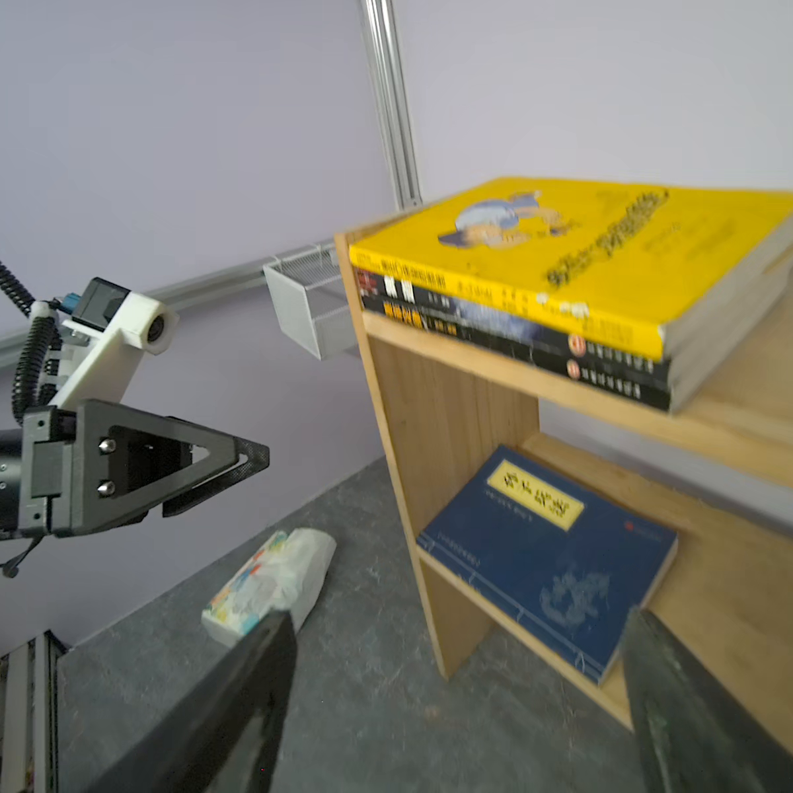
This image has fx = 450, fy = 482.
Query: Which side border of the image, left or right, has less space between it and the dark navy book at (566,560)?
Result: Right.
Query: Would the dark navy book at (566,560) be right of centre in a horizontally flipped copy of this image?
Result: No.
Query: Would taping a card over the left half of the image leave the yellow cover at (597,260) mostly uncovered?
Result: Yes.
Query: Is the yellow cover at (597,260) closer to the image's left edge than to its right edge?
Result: No.
